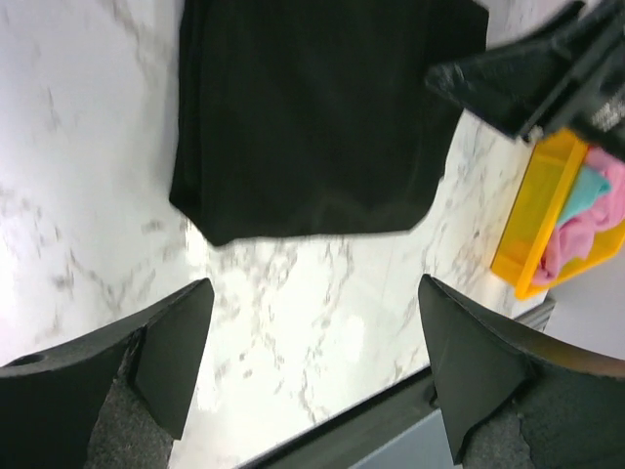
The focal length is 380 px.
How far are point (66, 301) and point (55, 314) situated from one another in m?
0.011

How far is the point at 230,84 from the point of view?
0.743 feet

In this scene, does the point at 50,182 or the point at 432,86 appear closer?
the point at 50,182

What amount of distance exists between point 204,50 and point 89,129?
7.7 cm

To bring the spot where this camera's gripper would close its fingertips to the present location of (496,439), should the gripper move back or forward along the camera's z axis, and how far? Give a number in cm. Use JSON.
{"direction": "back", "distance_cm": 6.6}

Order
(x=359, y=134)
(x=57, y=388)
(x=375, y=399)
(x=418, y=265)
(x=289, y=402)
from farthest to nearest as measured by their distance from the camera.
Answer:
(x=375, y=399), (x=418, y=265), (x=289, y=402), (x=359, y=134), (x=57, y=388)

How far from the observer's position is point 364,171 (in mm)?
293

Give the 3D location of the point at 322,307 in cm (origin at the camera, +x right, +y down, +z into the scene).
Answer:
(0.5, 7.2, 38.7)

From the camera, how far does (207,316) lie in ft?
0.454

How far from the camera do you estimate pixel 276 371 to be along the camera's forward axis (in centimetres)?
39.0

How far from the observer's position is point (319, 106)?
0.259 metres

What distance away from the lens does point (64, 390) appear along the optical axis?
6.2cm

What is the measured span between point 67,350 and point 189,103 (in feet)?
0.568

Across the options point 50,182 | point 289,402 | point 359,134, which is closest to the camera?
point 50,182

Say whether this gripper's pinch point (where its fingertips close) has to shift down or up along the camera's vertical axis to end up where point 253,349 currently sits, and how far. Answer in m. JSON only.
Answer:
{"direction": "down", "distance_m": 0.086}

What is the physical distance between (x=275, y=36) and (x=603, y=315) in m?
0.875

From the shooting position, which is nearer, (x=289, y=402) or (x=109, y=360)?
(x=109, y=360)

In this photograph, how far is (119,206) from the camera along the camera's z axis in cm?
23.2

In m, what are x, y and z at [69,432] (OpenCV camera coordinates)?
(-0.042, 0.033, 0.064)

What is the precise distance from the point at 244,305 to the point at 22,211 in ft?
0.562

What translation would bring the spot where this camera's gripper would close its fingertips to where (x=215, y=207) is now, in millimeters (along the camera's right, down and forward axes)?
(-61, -36, 83)

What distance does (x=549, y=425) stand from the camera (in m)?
0.065

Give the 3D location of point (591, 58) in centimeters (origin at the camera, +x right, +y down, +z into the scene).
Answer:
(17.5, -11.4, 24.3)

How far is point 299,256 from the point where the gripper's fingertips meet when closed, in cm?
18.8

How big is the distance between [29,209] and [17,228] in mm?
12

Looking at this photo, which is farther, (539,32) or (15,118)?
(539,32)

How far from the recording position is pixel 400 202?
0.333 meters
